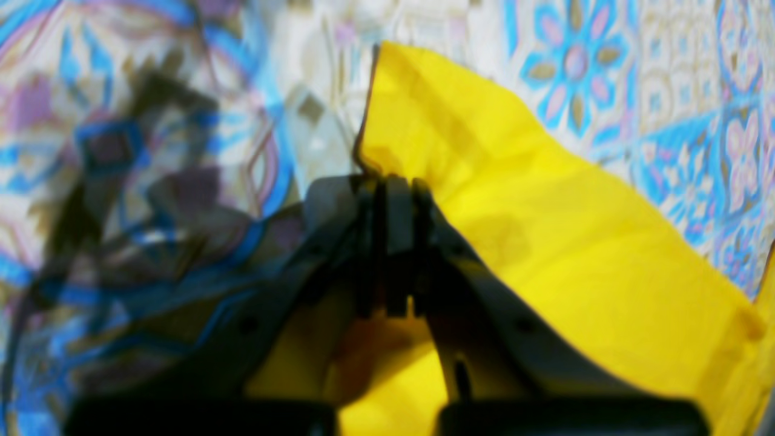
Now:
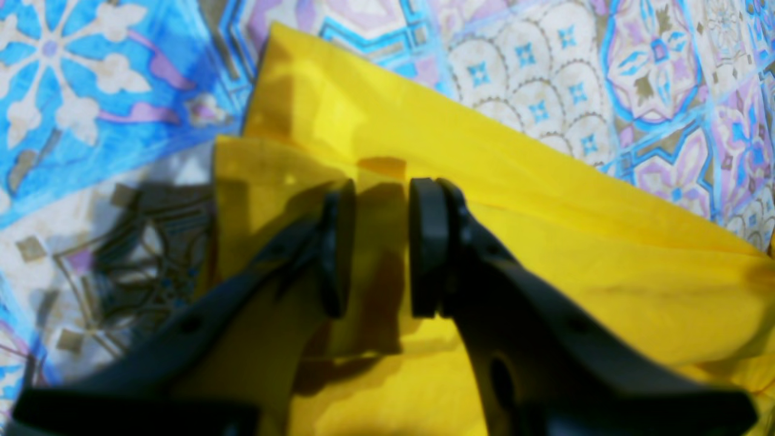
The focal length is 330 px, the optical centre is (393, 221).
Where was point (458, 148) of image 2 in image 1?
out of view
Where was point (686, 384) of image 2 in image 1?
on the gripper
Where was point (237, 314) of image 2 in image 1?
on the gripper
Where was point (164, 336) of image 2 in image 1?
on the gripper
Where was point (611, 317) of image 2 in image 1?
out of view
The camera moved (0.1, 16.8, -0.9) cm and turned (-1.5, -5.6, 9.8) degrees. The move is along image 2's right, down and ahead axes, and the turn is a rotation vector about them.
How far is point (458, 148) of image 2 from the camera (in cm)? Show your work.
Match in image 1: out of view, so can't triangulate
Depth ≈ 13.3 cm
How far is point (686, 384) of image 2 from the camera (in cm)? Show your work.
Match in image 1: it moves with the camera, so can't triangulate
Depth ≈ 4.8 cm
